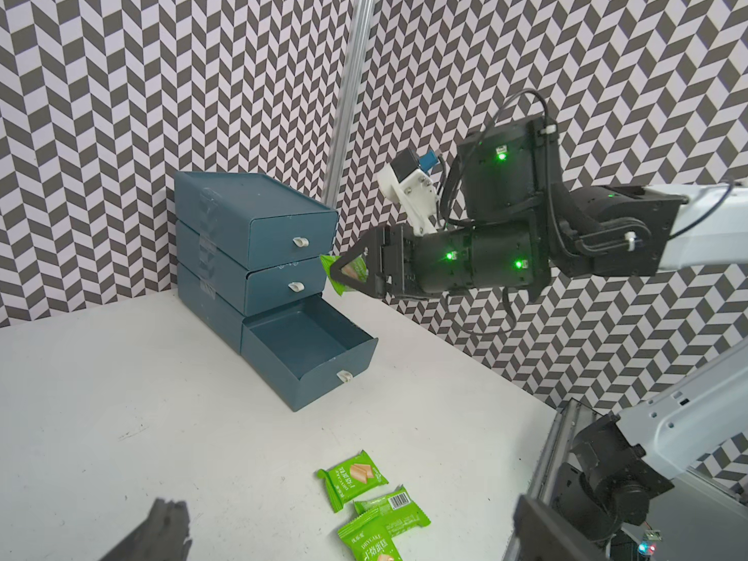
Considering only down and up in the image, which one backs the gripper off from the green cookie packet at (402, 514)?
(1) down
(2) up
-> (2)
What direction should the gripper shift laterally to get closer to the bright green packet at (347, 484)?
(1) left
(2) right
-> (2)
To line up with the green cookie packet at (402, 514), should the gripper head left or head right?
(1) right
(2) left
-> (1)
